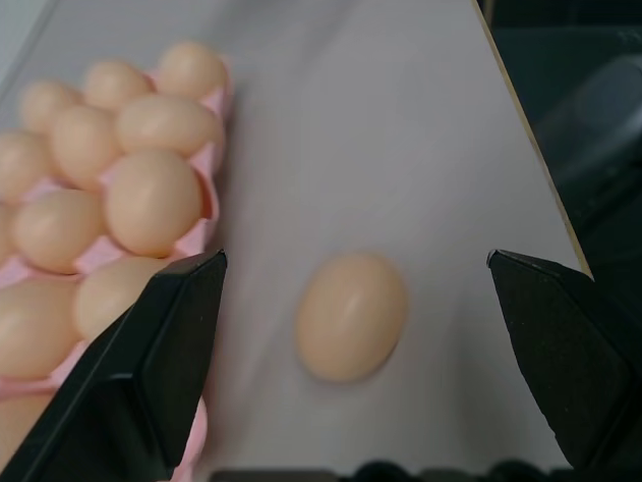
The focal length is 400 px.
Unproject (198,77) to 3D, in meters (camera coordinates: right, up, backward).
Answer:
(-0.065, 0.087, -0.212)

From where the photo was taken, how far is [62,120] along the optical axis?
0.638 feet

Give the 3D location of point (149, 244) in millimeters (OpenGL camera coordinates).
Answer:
(-68, -1, -157)

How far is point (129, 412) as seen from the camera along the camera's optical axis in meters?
0.061

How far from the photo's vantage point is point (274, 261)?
0.591ft

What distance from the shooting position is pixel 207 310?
0.085 metres

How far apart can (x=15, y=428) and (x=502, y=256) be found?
0.164 metres

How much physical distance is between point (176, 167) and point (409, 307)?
0.371 feet

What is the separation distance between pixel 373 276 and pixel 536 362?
60 millimetres

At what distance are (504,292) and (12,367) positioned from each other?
165 mm

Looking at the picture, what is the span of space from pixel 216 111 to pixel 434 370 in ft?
0.544

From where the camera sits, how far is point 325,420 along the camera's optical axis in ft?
0.455

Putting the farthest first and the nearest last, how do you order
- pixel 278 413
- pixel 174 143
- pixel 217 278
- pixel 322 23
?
1. pixel 322 23
2. pixel 174 143
3. pixel 278 413
4. pixel 217 278

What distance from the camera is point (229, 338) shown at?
0.166m

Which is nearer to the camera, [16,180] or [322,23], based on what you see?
[16,180]

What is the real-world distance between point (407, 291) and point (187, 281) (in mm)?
99

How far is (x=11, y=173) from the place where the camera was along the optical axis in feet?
0.649

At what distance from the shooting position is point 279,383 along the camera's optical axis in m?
0.150

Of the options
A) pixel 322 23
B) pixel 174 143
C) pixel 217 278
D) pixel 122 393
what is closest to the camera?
pixel 122 393

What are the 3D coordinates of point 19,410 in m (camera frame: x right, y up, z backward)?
(-0.107, -0.060, -0.140)

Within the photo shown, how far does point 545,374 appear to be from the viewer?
0.079 metres

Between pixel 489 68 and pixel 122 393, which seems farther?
pixel 489 68

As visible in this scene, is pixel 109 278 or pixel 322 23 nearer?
pixel 109 278
